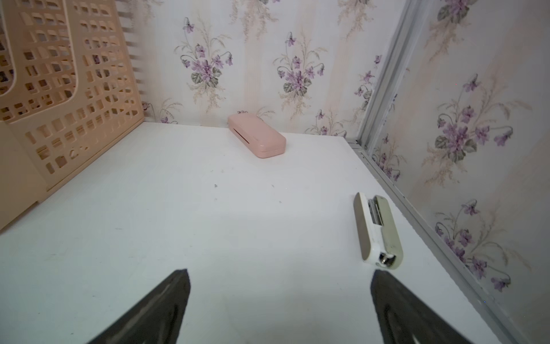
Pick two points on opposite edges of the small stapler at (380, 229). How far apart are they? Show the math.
True size ~ 4.5 cm
Edges: (358, 233), (395, 227)
Size in the image = sqrt((395 - 358)**2 + (233 - 227)**2) = 37 px
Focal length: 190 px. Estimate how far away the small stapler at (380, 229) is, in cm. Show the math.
Depth = focal length * true size / size in the image = 190 * 4.5 / 37 = 23.1 cm
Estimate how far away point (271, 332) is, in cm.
16.8
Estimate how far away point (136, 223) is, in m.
0.238
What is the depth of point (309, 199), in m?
0.308
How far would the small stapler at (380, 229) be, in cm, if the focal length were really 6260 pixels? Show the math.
Depth = focal length * true size / size in the image = 6260 * 4.5 / 37 = 761.4 cm
